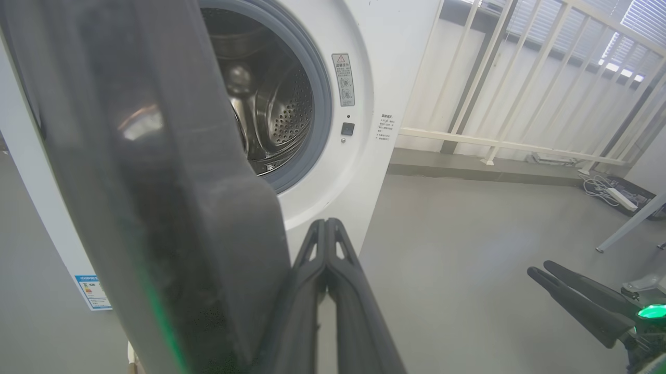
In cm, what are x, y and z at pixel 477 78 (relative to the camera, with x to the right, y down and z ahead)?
(82.6, -57.8, 139.8)

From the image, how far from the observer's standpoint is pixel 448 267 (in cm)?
84.8

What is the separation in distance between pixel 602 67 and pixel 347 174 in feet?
6.344

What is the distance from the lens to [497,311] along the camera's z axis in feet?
2.392

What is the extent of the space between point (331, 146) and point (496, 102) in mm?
1471

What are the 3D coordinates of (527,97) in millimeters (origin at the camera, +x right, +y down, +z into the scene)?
(1166, -498, 1463)

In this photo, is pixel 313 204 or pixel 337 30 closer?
pixel 337 30

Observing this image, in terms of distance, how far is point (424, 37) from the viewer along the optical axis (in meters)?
0.366

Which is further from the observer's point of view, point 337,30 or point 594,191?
point 594,191

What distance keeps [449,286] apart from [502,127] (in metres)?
1.235

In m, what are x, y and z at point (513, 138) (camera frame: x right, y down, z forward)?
(1.191, -0.282, 1.623)

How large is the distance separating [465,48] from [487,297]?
122.0 cm

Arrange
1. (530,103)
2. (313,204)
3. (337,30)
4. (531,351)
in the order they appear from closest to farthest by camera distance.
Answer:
(337,30)
(313,204)
(531,351)
(530,103)

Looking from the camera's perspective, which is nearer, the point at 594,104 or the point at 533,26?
the point at 533,26

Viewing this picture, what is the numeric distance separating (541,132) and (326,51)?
188.7cm

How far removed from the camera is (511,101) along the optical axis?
1479 millimetres

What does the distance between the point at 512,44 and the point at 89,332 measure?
1.937m

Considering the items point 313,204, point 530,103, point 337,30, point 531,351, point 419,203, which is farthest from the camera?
point 530,103

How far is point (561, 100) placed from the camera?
150.1cm

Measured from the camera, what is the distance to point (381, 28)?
1.144 ft

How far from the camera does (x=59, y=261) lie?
1.964 feet

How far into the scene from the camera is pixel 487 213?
121.4cm

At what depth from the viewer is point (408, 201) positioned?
1178 mm
